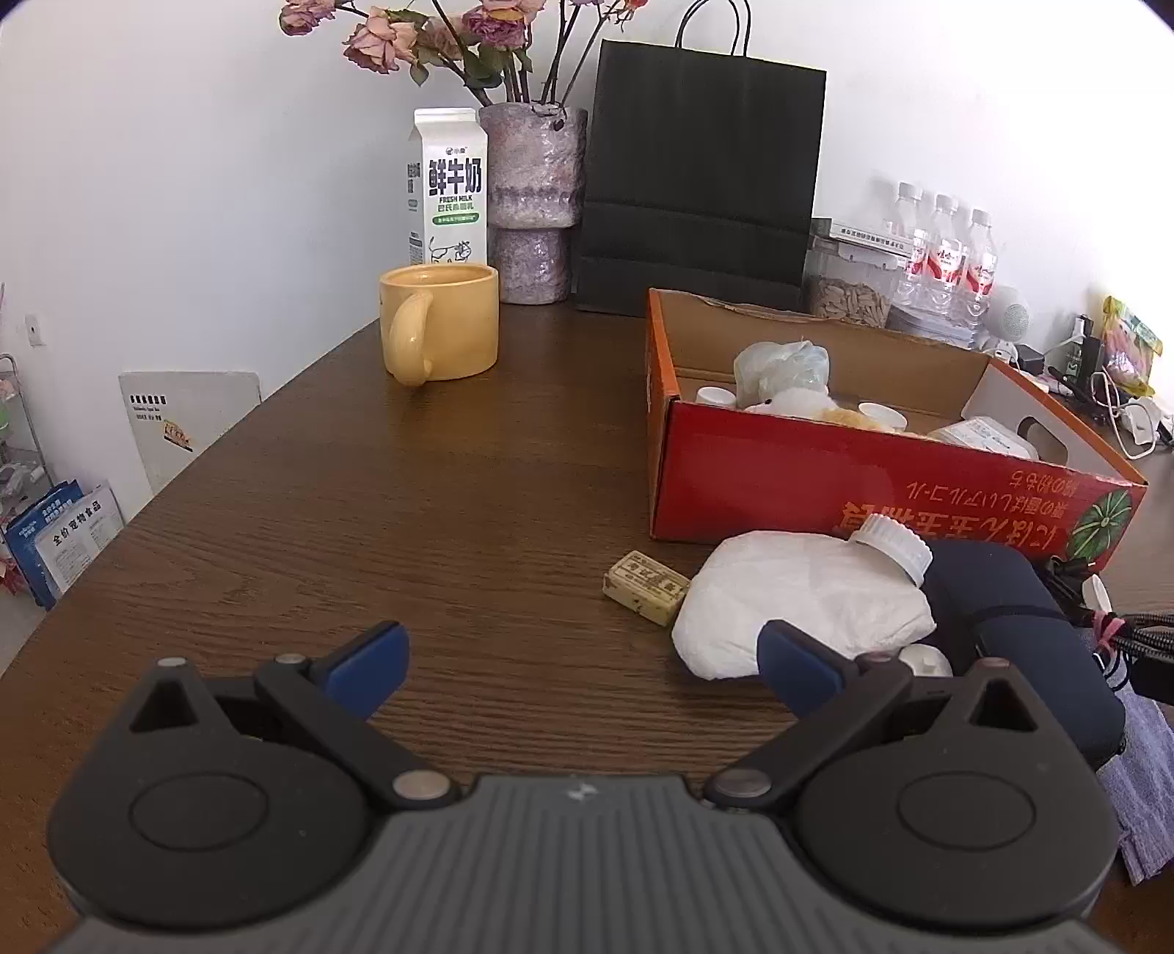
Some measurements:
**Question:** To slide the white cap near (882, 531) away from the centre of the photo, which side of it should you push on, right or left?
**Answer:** Left

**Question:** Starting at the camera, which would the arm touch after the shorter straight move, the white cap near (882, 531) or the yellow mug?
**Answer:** The white cap

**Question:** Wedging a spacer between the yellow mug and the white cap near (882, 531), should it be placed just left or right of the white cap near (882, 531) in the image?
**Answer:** Left

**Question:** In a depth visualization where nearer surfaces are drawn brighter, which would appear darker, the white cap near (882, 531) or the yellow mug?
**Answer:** The yellow mug

